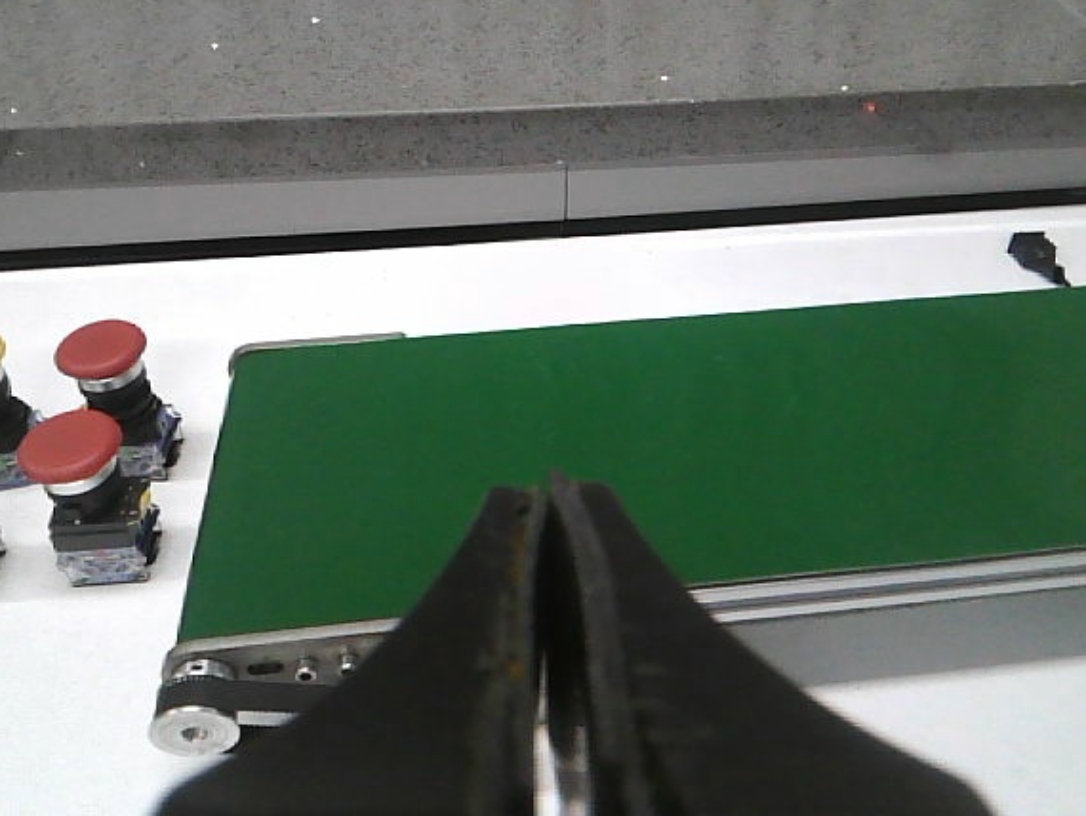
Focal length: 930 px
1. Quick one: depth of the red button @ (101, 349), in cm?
41.6
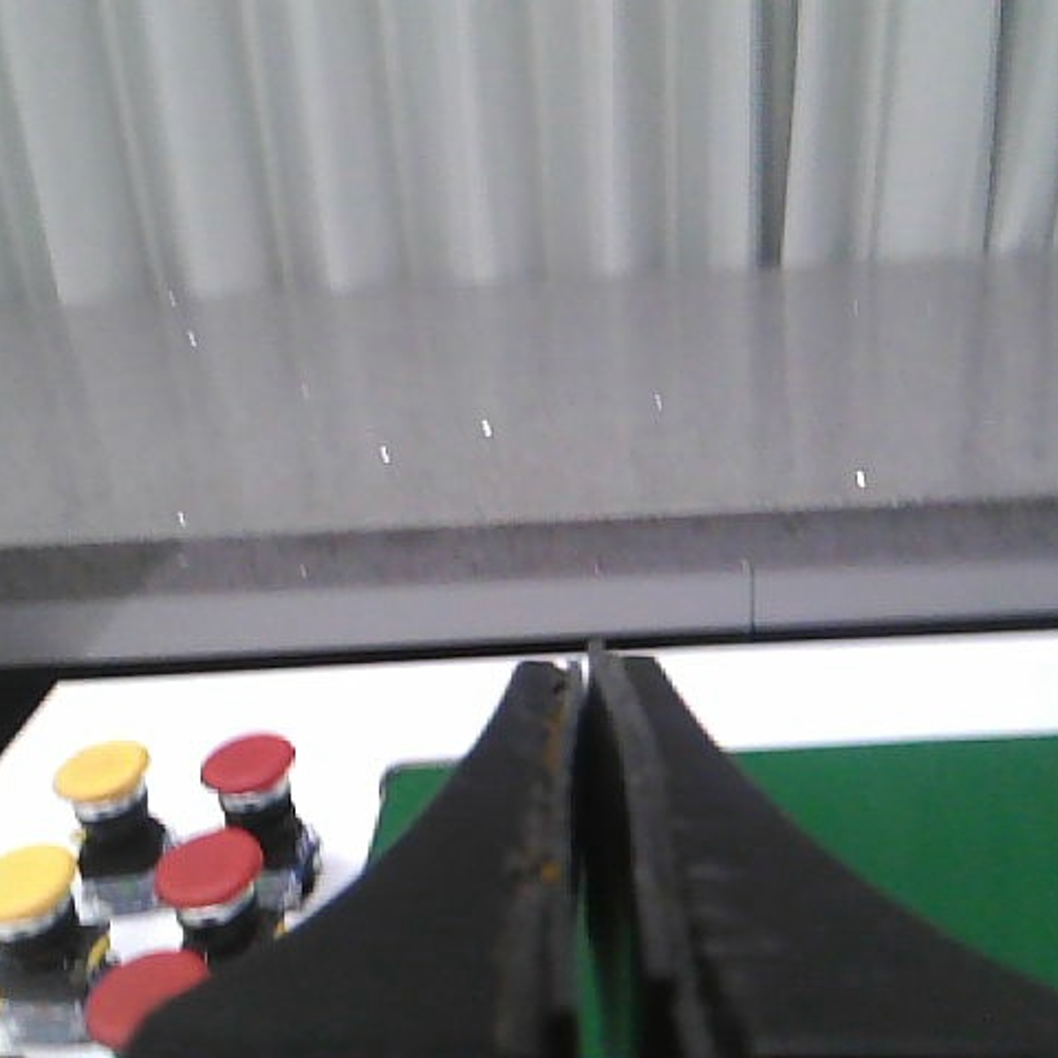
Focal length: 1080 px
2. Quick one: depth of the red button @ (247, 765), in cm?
44.5
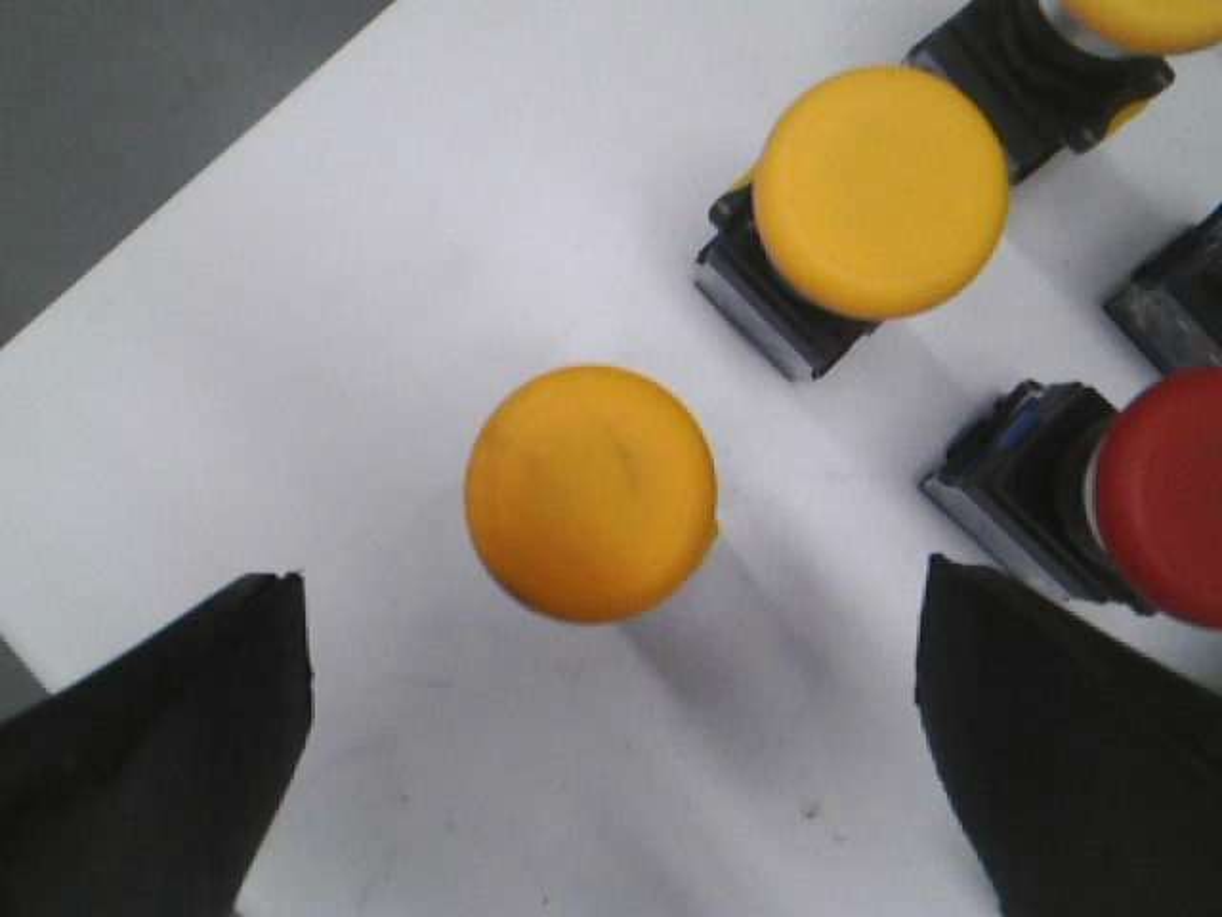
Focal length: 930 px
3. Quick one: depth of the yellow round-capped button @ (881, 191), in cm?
14.1
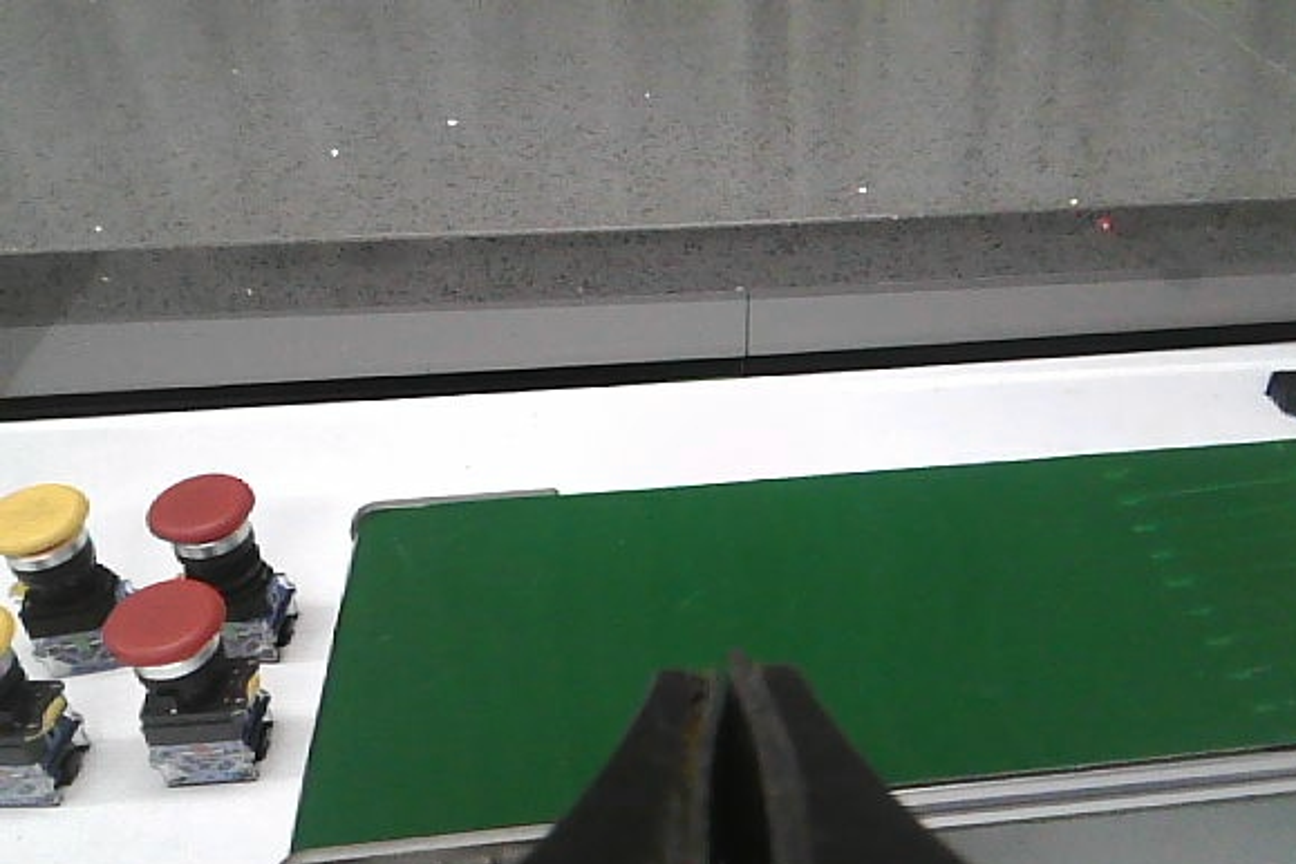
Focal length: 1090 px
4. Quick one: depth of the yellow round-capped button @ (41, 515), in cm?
41.3
